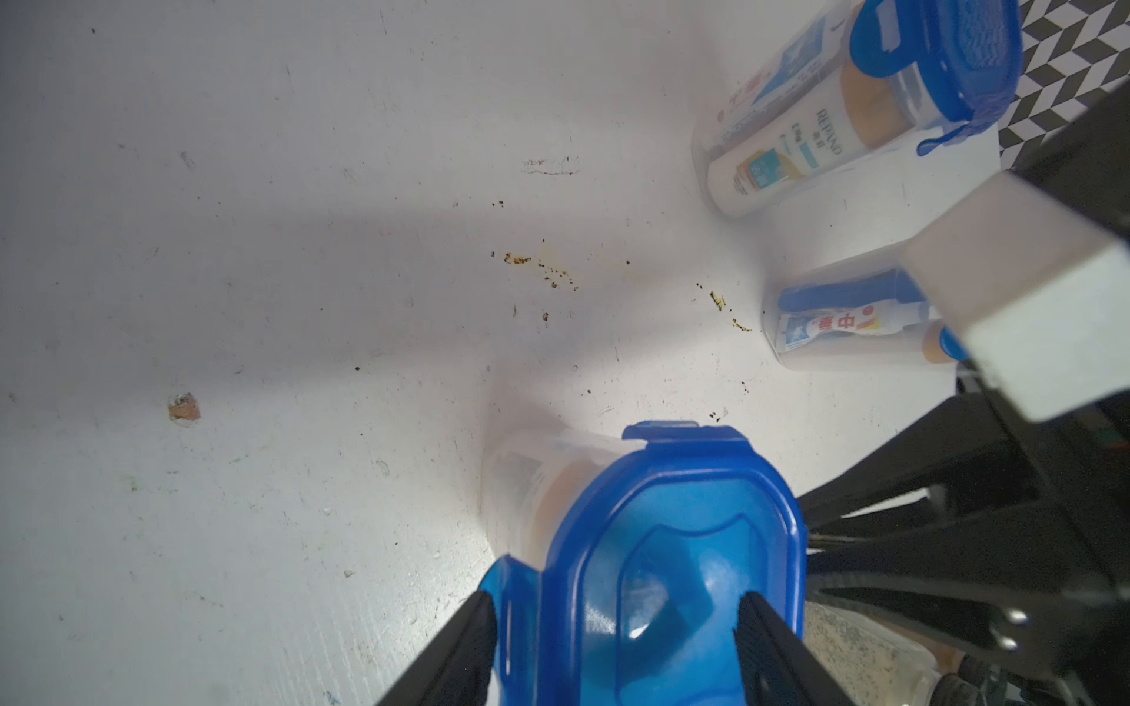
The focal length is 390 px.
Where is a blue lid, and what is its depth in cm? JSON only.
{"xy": [680, 533], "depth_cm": 10.5}
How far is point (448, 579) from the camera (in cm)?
21.2
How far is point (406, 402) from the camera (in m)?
0.203
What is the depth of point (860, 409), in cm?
37.0
